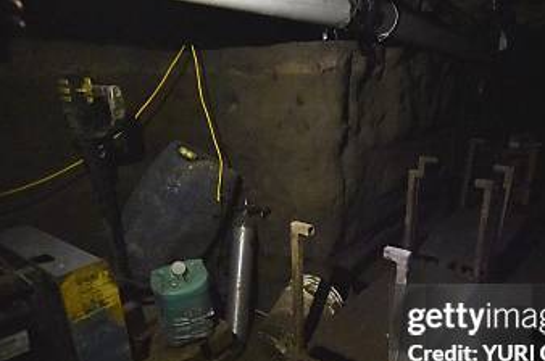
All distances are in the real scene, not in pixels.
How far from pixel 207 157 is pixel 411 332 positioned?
2.78 meters

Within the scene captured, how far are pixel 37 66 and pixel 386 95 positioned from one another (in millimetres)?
3432

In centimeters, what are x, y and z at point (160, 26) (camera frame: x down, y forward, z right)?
(-154, 460, -112)

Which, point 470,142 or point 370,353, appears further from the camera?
point 470,142

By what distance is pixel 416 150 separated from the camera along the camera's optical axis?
222 inches

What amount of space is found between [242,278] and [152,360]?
3.87ft

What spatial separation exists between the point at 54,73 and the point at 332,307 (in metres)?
3.42

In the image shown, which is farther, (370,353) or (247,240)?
(247,240)

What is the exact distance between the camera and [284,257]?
15.8 feet

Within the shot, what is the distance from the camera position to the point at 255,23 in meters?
4.63

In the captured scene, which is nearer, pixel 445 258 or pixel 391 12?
pixel 391 12

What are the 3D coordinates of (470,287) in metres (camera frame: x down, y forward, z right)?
(1.07, 4.01, 1.98)

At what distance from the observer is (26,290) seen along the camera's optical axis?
2.61 m

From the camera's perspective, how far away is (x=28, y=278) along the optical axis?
265cm

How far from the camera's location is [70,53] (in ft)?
13.6

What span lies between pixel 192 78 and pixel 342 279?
9.13 ft

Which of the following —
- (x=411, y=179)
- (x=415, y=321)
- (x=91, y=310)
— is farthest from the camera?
(x=411, y=179)

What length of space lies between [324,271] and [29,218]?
2.96 m

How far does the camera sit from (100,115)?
4.08 m

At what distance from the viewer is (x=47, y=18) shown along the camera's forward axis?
12.9ft

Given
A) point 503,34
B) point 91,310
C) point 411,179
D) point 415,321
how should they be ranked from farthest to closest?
point 503,34 > point 411,179 > point 415,321 > point 91,310

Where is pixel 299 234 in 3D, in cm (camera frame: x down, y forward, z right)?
(41, 312, 21)

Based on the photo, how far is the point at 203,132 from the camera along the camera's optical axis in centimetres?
505
